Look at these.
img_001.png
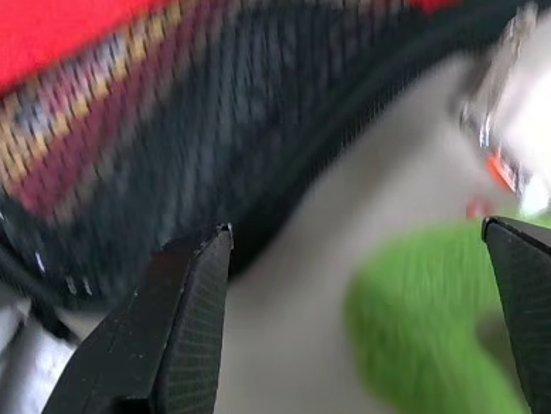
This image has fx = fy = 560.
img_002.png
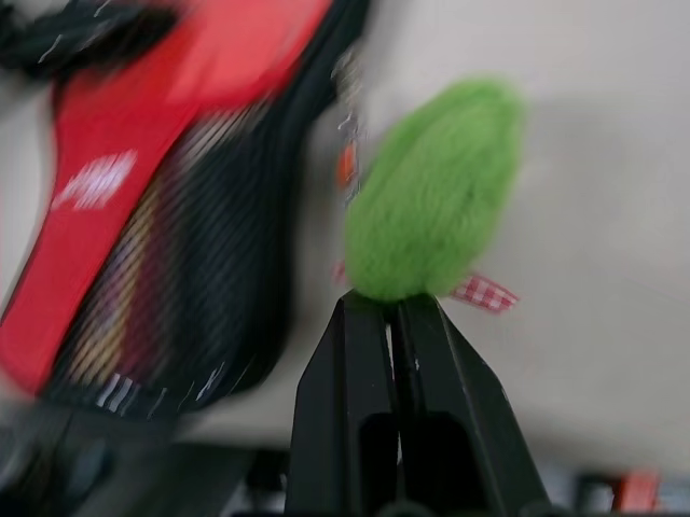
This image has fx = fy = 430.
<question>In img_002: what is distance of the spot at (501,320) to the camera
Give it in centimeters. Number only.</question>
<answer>12.6</answer>
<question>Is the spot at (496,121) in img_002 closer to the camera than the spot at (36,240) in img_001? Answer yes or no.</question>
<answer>Yes.</answer>
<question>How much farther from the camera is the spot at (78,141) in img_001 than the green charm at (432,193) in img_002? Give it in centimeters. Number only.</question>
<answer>5.8</answer>
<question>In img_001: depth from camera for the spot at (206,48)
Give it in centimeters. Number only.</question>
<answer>13.7</answer>
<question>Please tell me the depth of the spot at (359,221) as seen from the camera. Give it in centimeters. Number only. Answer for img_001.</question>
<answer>14.3</answer>
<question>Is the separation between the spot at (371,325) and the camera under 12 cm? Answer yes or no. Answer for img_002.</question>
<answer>Yes.</answer>
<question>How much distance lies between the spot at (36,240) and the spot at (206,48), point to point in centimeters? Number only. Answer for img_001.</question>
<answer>6.0</answer>
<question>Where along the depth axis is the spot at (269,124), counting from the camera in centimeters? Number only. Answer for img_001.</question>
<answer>13.2</answer>
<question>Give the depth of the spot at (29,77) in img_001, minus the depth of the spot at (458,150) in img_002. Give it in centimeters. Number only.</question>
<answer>6.2</answer>
